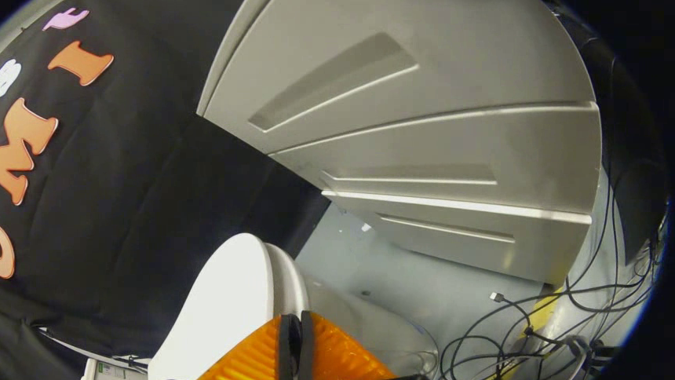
How far off is the pale floor @ column 413, row 275 from point column 233, row 36 in centimeters?
Answer: It comes to 69.6 centimeters.
I need to know: is the pale floor @ column 413, row 275 nearer the camera than point column 196, row 86 is? Answer yes or no.
Answer: yes
Point column 225, row 206 is how far from the camera in centimeters?
Answer: Estimated at 94.3 centimeters.
Along the viewing direction, how far away is point column 233, row 36 in centimeters?
Answer: Looks like 13.7 centimeters.
What's the depth of point column 149, row 348 in this frame in centimeters?
Answer: 84.5 centimeters from the camera.
distance point column 194, row 63 and point column 225, row 206
(Unit: centimeters)
Answer: About 66.5 centimeters.
What's the distance to point column 351, row 354 from the camera position in centimeters?
Answer: Depth: 9.2 centimeters.
Given 50 centimeters, is point column 194, row 63 nearer the camera than that? Answer yes or no.
Answer: no
